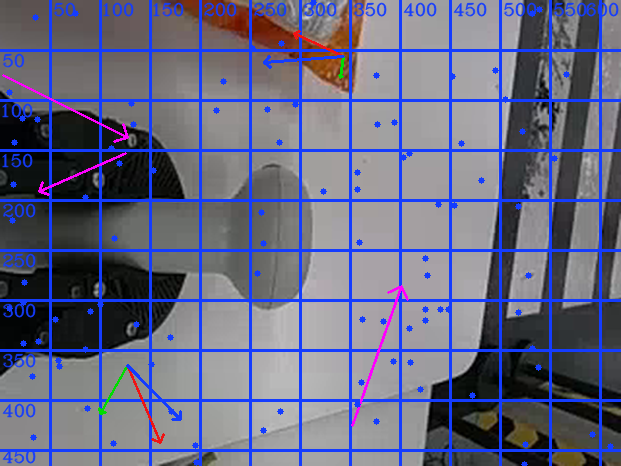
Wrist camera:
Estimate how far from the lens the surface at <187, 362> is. 0.262 m
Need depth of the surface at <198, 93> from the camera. 0.248 m
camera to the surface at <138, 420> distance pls 0.248 m
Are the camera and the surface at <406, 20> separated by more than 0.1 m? yes
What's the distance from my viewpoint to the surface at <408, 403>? 0.480 m
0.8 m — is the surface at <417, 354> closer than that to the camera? yes
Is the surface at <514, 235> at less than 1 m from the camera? no
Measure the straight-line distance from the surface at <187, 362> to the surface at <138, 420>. 0.041 m
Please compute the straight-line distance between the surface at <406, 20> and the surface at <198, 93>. 0.206 m
